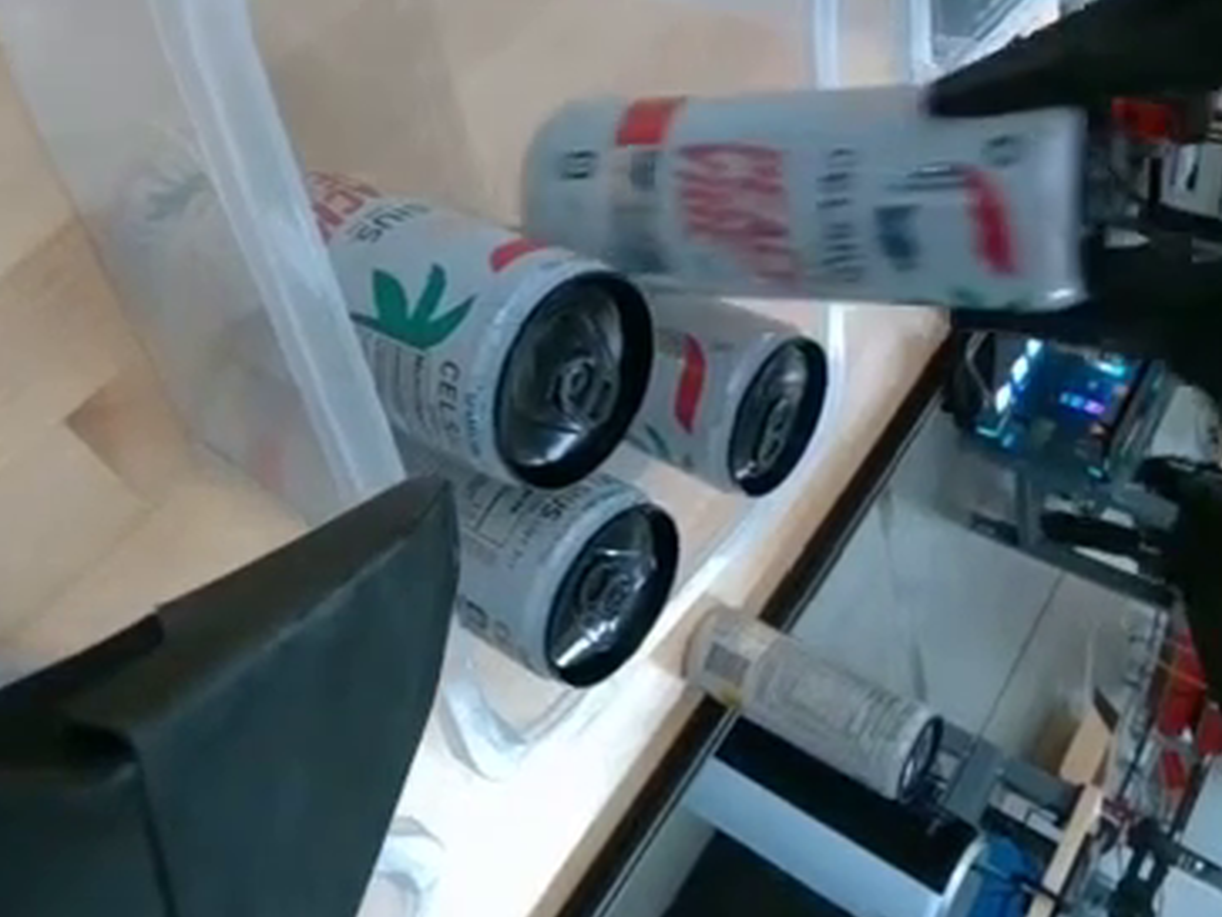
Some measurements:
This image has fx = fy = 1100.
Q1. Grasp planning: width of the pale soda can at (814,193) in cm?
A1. Width-wise, the pale soda can at (814,193) comes in at 5.3cm.

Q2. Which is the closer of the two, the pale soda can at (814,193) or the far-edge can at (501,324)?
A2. Out of the pale soda can at (814,193) and the far-edge can at (501,324), closest to the camera is the far-edge can.

